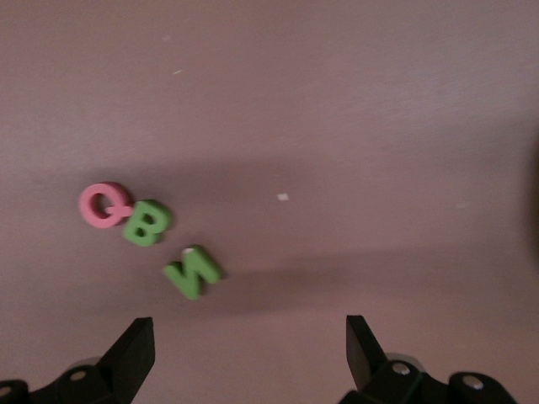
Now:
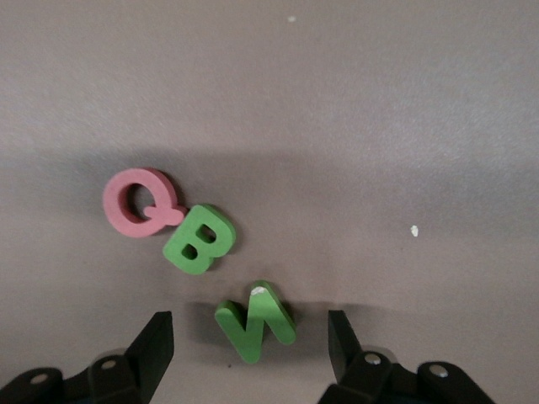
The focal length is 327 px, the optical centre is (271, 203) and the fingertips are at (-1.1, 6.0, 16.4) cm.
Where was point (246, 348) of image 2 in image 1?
[187, 290]
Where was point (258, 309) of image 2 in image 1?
[189, 262]
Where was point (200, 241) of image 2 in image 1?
[144, 224]
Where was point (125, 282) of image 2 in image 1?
[102, 259]
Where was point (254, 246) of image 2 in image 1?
[184, 222]
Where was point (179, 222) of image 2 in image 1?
[131, 214]
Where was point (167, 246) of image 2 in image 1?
[125, 230]
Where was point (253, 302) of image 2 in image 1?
[185, 259]
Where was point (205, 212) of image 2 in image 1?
[145, 205]
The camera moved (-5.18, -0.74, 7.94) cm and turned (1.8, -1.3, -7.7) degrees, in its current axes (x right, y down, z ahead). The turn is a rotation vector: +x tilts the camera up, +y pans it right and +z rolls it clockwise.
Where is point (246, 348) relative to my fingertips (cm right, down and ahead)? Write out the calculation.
In image 1: (187, 290)
Lens distortion: small
Without the rotation = (187, 290) rotated by (-1.8, 1.3, 7.7) degrees = (183, 289)
Shift in x = 183 - 246 = -63 px
Pixels from centre = 183 - 271 = -88 px
Depth = (focal length * move right - pixels from centre * move ahead) / shift = (327 * (-5.18) - (-88) * 7.94) / (-63) = (-1693.86 - (-698.72)) / (-63) = -995.14 / (-63) = 15.8 cm
Right of the camera = (x - centre x) * depth / focal length = (246 - 271) * 15.8 / 327 = -1.2 cm
Down from the camera = (y - centre y) * depth / focal length = (348 - 203) * 15.8 / 327 = 7.0 cm
From the fingertips = (right, down, depth) - fingertips = (-1.2, 7.0, 15.8) - (-1.1, 6.0, 16.4) = (-0.1, 1.0, -0.6) cm
Between the fingers? yes
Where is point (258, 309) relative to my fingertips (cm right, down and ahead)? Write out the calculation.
In image 1: (189, 262)
Lens distortion: small
Without the rotation = (189, 262) rotated by (-1.8, 1.3, 7.7) degrees = (189, 261)
Shift in x = 189 - 258 = -69 px
Pixels from centre = 189 - 271 = -82 px
Depth = (focal length * move right - pixels from centre * move ahead) / shift = (327 * (-5.18) - (-82) * 7.94) / (-69) = (-1693.86 - (-651.08)) / (-69) = -1042.78 / (-69) = 15.1 cm
Right of the camera = (x - centre x) * depth / focal length = (258 - 271) * 15.1 / 327 = -0.6 cm
Down from the camera = (y - centre y) * depth / focal length = (309 - 203) * 15.1 / 327 = 4.9 cm
From the fingertips = (right, down, depth) - fingertips = (-0.6, 4.9, 15.1) - (-1.1, 6.0, 16.4) = (0.5, -1.1, -1.3) cm
Between the fingers? maybe
